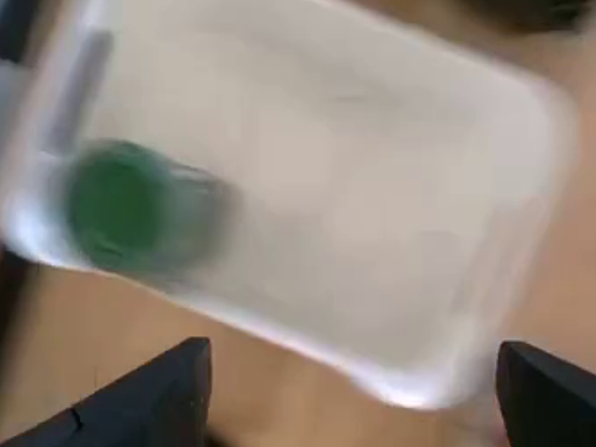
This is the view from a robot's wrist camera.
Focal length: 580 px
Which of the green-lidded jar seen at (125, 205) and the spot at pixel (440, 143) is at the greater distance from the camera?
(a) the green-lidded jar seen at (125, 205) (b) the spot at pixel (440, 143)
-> b
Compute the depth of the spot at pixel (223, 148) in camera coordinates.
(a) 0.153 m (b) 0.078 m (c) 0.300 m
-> c
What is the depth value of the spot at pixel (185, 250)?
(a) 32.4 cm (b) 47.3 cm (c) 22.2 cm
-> c
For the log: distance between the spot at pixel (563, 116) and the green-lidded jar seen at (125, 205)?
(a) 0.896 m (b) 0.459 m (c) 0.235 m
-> c
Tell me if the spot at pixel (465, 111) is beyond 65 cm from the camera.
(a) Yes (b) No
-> b
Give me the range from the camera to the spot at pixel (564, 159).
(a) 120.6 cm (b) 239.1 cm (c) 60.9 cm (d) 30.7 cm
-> d
